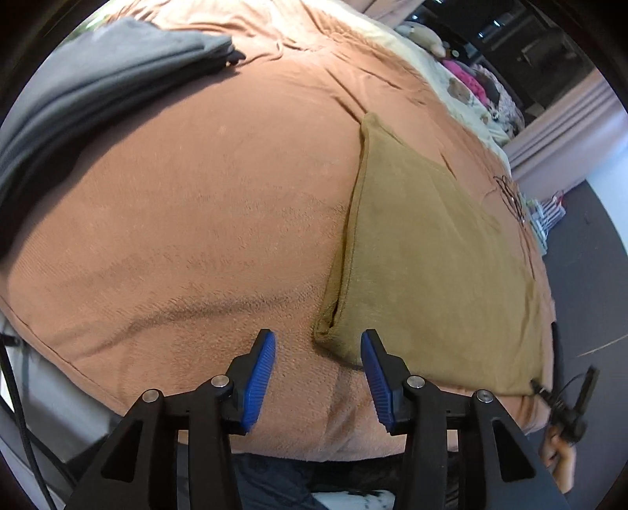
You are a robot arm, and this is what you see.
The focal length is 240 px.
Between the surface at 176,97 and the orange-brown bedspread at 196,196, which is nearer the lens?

The orange-brown bedspread at 196,196

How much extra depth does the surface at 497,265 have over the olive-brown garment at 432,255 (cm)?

About 10 centimeters

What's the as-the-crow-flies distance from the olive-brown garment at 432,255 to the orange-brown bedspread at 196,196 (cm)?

About 23 centimeters

